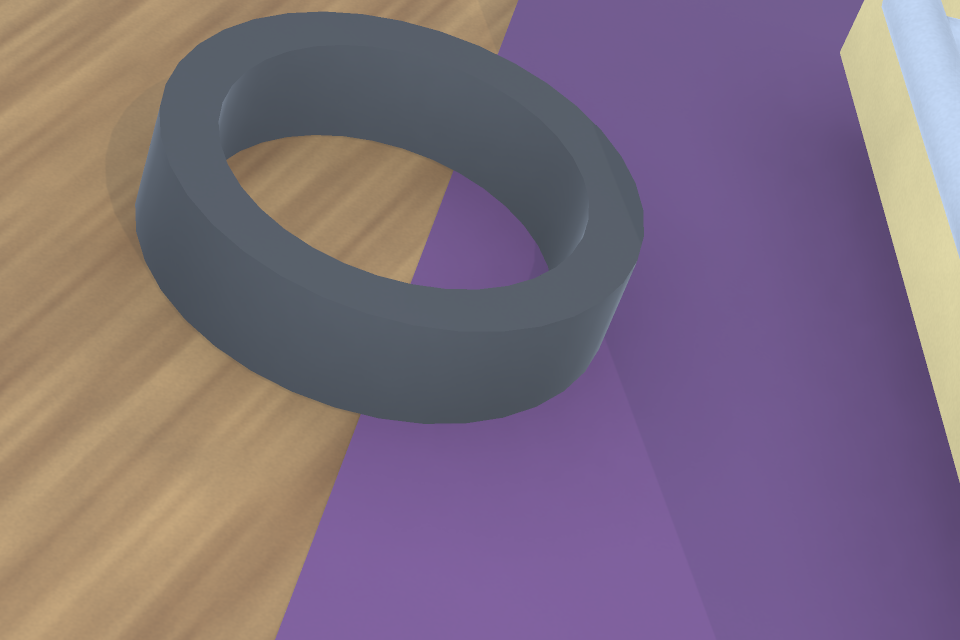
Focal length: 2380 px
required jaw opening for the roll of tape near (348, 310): 0.096 m
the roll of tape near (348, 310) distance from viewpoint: 0.433 m
